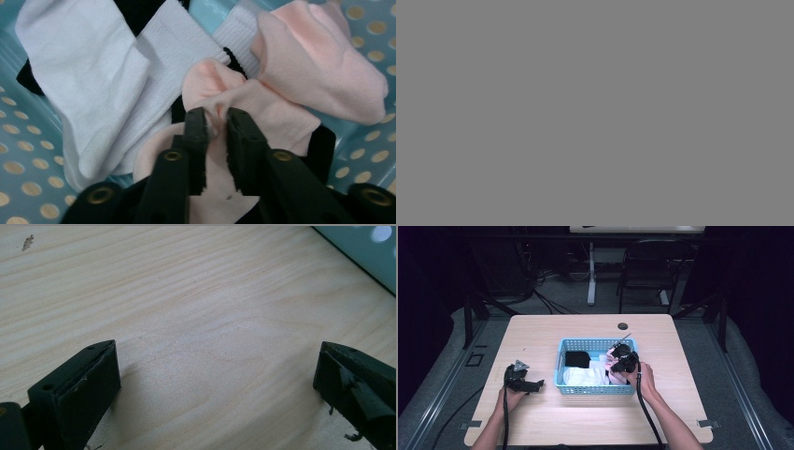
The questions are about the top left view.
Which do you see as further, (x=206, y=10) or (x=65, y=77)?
(x=206, y=10)

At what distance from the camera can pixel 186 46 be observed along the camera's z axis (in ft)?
0.46

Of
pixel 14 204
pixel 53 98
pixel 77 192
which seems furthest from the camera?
pixel 53 98

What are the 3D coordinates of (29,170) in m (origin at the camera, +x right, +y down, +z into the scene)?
(-0.091, 0.032, 0.109)

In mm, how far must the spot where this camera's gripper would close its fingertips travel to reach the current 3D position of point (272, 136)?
31

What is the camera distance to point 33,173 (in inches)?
4.31

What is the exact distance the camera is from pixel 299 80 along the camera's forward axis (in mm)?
108

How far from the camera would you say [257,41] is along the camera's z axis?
11.4cm

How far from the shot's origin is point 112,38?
0.474 ft

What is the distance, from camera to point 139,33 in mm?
158

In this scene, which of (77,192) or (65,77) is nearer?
(77,192)

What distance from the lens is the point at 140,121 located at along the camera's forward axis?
0.13 meters

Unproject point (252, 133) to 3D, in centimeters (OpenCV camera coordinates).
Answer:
(2.1, 0.8, 7.8)

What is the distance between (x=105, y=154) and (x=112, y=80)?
0.155 feet

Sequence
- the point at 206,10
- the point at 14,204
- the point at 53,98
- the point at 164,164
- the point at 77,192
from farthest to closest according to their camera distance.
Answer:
the point at 206,10 > the point at 53,98 > the point at 77,192 > the point at 14,204 > the point at 164,164

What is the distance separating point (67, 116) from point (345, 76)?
0.18 metres

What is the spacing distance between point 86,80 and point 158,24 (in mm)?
66

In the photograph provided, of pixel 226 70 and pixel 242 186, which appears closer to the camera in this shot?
pixel 242 186

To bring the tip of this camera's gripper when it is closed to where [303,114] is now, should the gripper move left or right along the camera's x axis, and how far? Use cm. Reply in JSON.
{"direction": "right", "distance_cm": 4.4}

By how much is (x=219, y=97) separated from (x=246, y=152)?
3.1 cm

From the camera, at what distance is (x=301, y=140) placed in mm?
110

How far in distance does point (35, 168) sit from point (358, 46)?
214 mm

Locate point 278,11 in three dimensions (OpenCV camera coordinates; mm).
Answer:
(48, -59, 119)

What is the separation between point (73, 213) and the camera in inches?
2.00

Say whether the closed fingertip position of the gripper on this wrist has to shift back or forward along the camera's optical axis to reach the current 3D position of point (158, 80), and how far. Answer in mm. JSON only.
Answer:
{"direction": "forward", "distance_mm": 21}

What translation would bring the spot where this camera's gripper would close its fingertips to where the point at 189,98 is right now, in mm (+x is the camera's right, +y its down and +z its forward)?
(-13, -13, -12)
